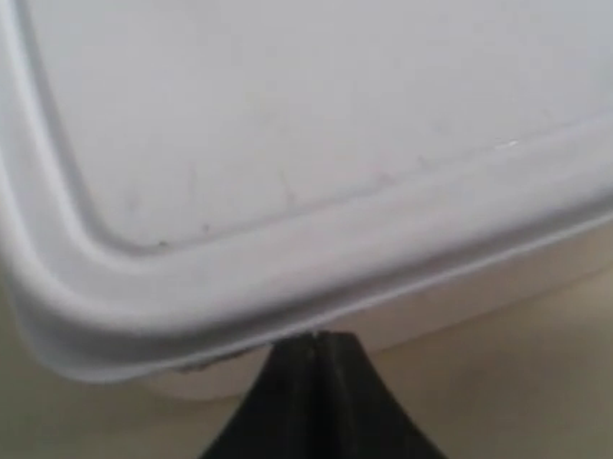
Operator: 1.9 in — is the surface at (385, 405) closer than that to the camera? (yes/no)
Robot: No
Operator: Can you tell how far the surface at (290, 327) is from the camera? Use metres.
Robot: 0.11 m
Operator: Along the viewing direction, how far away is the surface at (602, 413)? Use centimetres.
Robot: 15 cm
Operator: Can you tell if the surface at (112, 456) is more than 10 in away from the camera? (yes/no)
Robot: No
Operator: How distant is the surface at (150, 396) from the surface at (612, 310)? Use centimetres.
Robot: 11 cm
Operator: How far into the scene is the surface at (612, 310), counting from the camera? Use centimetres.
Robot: 16 cm
